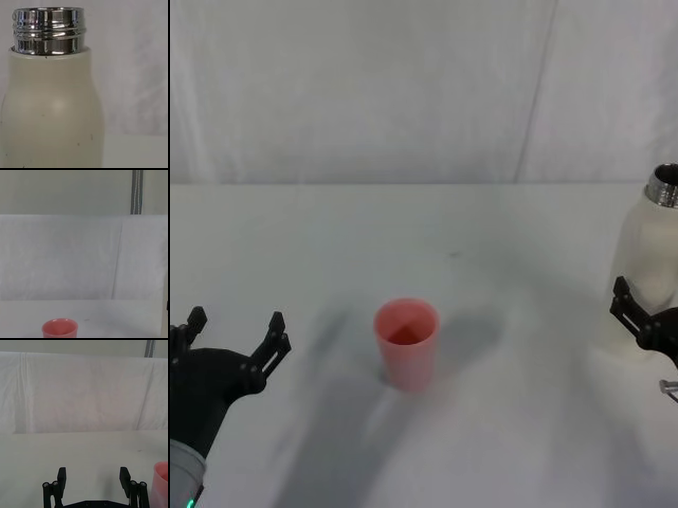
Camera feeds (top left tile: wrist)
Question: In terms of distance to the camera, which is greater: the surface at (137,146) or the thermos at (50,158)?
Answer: the surface at (137,146)

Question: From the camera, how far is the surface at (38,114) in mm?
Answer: 143 millimeters

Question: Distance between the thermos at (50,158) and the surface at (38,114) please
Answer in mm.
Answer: 24 millimeters

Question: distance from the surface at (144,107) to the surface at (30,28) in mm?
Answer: 457 millimeters

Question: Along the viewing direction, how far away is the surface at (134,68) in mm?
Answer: 552 millimeters

